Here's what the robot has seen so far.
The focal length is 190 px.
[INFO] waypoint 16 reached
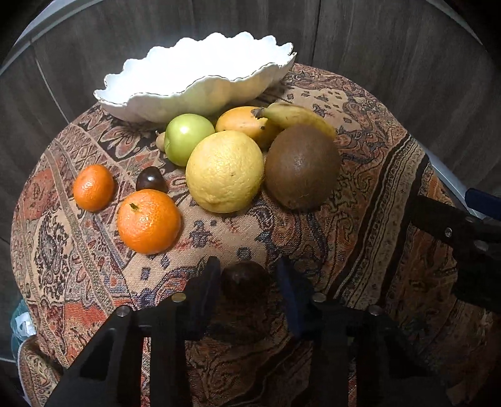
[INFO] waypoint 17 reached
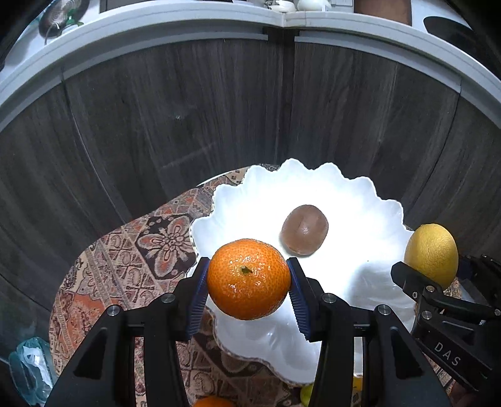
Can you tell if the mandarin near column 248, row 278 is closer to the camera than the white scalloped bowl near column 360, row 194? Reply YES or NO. YES
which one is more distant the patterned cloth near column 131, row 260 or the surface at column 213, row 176 the surface at column 213, row 176
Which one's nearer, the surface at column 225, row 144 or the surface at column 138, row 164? the surface at column 138, row 164
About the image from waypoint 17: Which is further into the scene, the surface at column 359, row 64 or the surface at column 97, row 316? the surface at column 359, row 64
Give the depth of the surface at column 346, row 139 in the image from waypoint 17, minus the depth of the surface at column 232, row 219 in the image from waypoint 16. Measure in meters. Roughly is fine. 0.20 meters
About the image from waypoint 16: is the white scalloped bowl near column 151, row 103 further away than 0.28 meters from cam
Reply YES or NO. NO
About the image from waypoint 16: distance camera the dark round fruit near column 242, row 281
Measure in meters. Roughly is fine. 0.10 meters
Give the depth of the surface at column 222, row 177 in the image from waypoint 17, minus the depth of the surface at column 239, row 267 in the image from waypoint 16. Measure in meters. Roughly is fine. 0.25 meters
